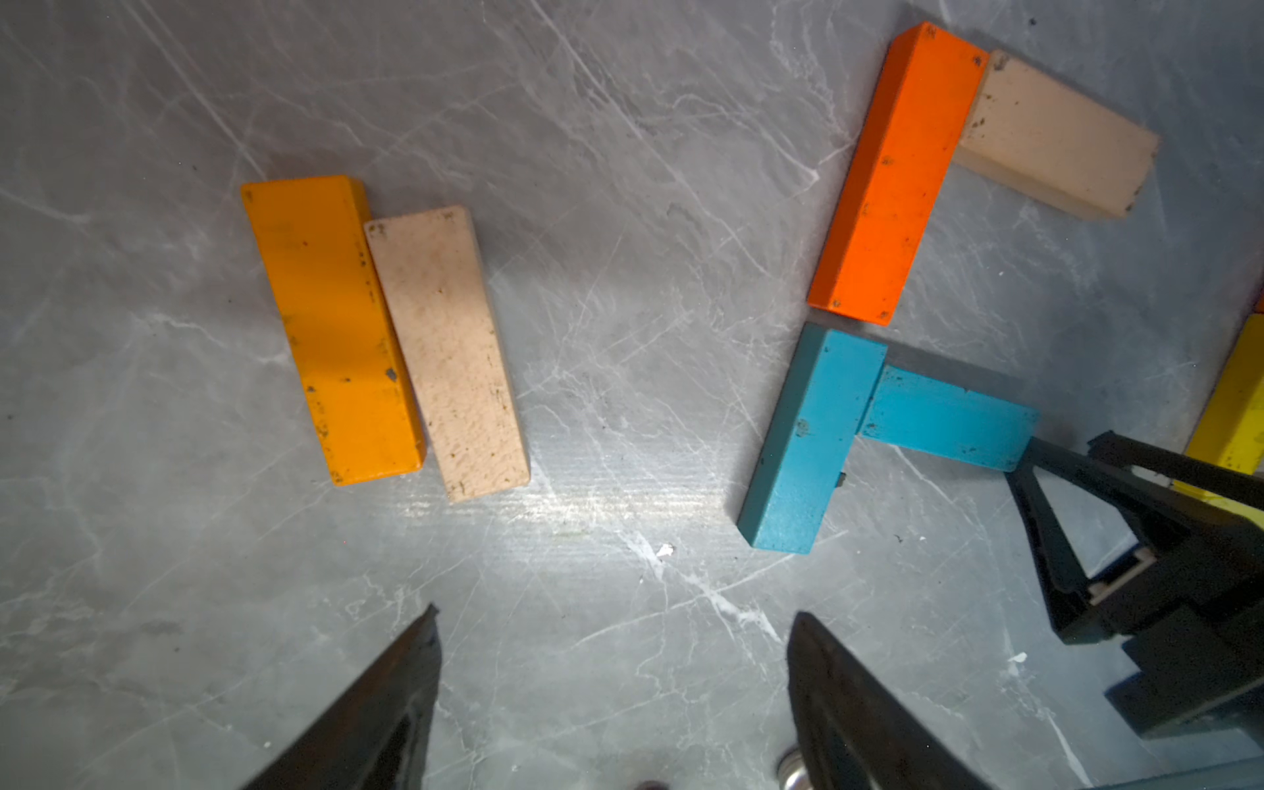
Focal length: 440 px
In the real world, how wide is the amber plank in inches? Digits only.
1.2
